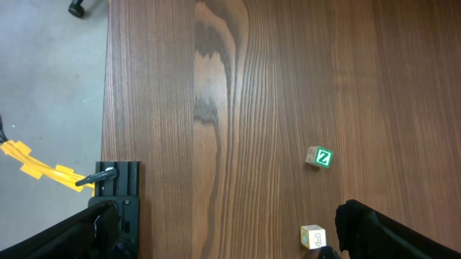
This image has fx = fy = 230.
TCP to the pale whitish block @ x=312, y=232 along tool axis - 197 millimetres
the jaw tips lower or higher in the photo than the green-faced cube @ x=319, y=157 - lower
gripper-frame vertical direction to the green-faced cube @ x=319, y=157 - down
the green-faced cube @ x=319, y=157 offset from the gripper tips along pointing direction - 265 millimetres
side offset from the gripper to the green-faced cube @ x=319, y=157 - right by 150 millimetres
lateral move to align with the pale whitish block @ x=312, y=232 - right by 134 millimetres
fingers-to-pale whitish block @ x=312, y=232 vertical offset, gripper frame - down by 246 millimetres
